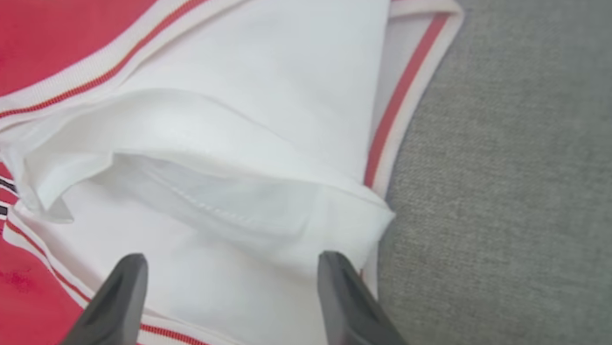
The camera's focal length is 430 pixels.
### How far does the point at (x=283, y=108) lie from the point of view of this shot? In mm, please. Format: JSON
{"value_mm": 125}

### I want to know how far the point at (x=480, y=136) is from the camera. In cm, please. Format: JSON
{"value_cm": 12.9}

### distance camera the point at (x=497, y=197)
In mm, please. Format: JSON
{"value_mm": 127}

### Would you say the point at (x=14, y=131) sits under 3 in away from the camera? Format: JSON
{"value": false}

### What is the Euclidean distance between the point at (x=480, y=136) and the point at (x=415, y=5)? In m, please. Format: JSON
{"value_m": 0.039}

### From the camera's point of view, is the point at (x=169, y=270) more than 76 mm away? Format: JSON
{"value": true}

